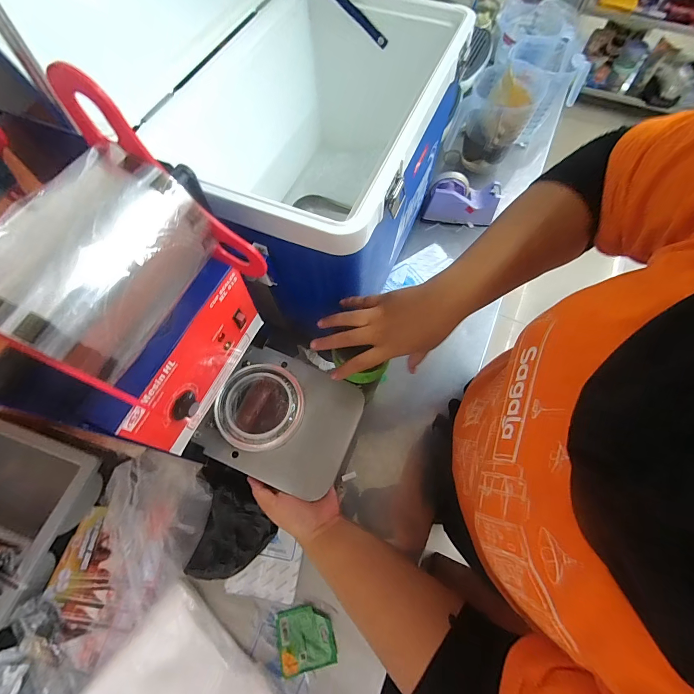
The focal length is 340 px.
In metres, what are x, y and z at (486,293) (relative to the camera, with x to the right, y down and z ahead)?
(0.155, -0.060, 0.382)

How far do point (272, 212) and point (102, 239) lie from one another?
7.79 inches

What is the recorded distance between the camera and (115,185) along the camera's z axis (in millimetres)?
206

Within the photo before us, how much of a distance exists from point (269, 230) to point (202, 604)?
535 mm

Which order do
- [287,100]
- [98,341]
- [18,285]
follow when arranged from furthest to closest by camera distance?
1. [287,100]
2. [98,341]
3. [18,285]

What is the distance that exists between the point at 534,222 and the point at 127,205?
14.24 inches

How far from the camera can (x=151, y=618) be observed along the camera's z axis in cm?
48.0

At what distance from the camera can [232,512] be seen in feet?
1.665

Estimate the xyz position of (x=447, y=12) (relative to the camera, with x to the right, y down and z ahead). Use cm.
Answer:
(16.1, -53.6, 55.0)

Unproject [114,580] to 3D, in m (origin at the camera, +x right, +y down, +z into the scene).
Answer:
(-0.337, 0.340, 0.498)

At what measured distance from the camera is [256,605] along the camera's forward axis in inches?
20.01

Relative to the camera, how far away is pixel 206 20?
0.652 meters

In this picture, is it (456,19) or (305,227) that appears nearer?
(305,227)

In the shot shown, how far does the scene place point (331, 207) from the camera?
73.6cm

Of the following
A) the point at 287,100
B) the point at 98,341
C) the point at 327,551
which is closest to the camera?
the point at 98,341

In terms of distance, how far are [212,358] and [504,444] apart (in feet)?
1.038

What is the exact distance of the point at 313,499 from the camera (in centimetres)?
45.1

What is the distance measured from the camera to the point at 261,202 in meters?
0.372

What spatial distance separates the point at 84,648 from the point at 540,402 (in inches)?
26.60

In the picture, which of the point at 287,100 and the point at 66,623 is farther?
the point at 287,100

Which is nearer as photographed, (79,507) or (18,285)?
(18,285)

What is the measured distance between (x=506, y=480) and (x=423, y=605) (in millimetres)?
195

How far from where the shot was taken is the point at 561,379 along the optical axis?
25.8cm
